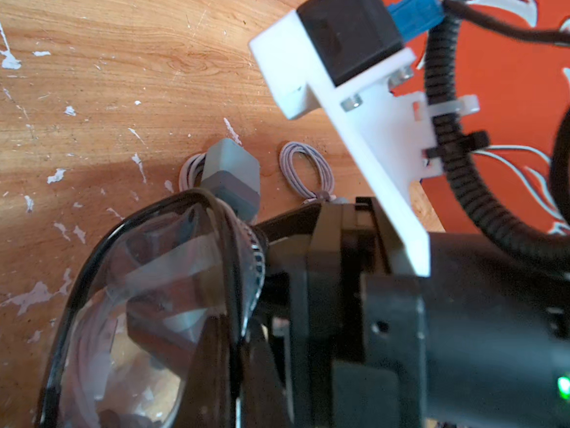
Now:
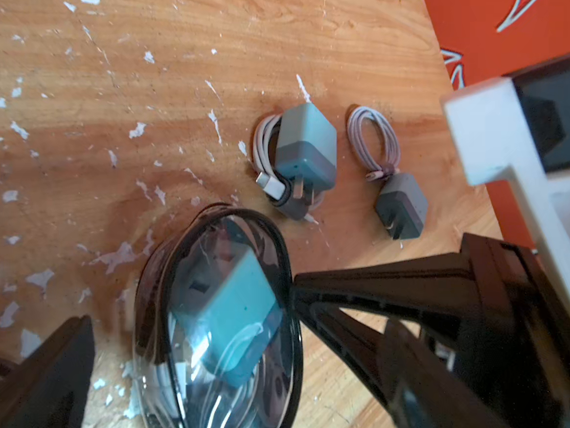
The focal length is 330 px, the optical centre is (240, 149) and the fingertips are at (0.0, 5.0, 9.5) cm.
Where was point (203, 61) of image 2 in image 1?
[126, 111]
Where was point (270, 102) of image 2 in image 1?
[198, 143]
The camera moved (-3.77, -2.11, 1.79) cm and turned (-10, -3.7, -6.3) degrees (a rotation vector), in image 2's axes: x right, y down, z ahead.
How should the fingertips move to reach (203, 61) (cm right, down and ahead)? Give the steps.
Match in image 1: (126, 111)
Lens distortion: small
Corrected for the turn = (126, 111) rotated by (10, 3.7, 6.3) degrees = (154, 41)
Disparity in x = 154 − 203 = -49 px
Pixels from centre = 154 − 240 = -86 px
Depth = (focal length × move right − pixels from centre × move ahead) ÷ disparity = (330 × (-3.77) − (-86) × 1.79) ÷ (-49) = (-1244.1 − (-153.94)) ÷ (-49) = -1090.16 ÷ (-49) = 22.2 cm
Right of the camera ≈ -2.5 cm
Down from the camera ≈ -5.5 cm
From the fingertips = (right, down, depth) − fingertips = (-2.5, -5.5, 22.2) − (0.0, 5.0, 9.5) = (-2.5, -10.5, 12.7) cm
If I closed now, would that point be between the fingertips? no
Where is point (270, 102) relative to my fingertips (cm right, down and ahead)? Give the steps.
Match in image 1: (198, 143)
Lens distortion: small
Corrected for the turn = (198, 143) rotated by (10, 3.7, 6.3) degrees = (223, 81)
Disparity in x = 223 − 270 = -47 px
Pixels from centre = 223 − 240 = -17 px
Depth = (focal length × move right − pixels from centre × move ahead) ÷ disparity = (330 × (-3.77) − (-17) × 1.79) ÷ (-47) = (-1244.1 − (-30.43)) ÷ (-47) = -1213.67 ÷ (-47) = 25.8 cm
Right of the camera ≈ 2.4 cm
Down from the camera ≈ -3.4 cm
From the fingertips = (right, down, depth) − fingertips = (2.4, -3.4, 25.8) − (0.0, 5.0, 9.5) = (2.4, -8.4, 16.3) cm
If I closed now, would that point be between the fingertips? no
